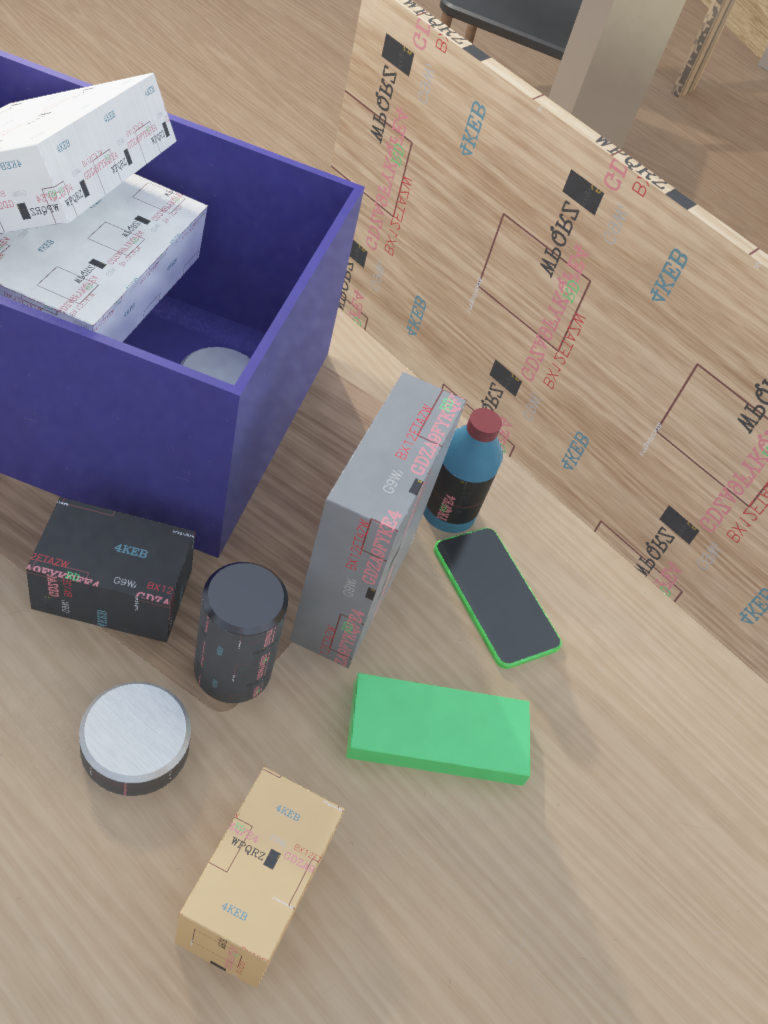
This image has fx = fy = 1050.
Input: The can at (134, 738) to the bottle at (466, 473), how far (cm)? Number only.
Output: 37.5
Input: How far from the camera would you say the phone at (497, 598) is (cm)? Number only.
Output: 98.8
Input: which is nearer, the spot at pixel (207, 115) or the bottle at (466, 473)
Output: bottle at (466, 473)
Input: Of the spot at pixel (654, 385) and the spot at pixel (227, 490), which sits deeper in the scene?
Output: spot at pixel (654, 385)
Input: Is it the spot at pixel (346, 283) or the spot at pixel (33, 705) that's closer to the camera?
Output: spot at pixel (33, 705)
Input: Can you measure the phone at (497, 598) to the box at (111, 569) (cm)? Number only.
Output: 35.7
Input: Could you work out the distance between the spot at pixel (346, 283) and the spot at pixel (654, 385) (cm)? Number only.
Output: 55.1
Input: At what distance from the camera does the can at (134, 738) appear (cm)? Number only.
Output: 80.7
